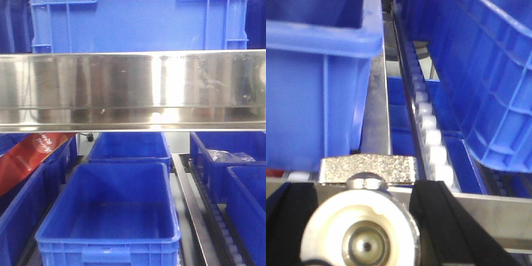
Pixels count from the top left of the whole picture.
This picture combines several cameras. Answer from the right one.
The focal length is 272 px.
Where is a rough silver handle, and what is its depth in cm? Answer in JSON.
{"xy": [369, 168], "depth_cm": 9.8}
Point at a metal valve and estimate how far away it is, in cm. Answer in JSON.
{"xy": [361, 235], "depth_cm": 9.1}
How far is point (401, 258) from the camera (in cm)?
8.7
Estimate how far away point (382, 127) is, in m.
0.355
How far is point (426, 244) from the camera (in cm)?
8.5
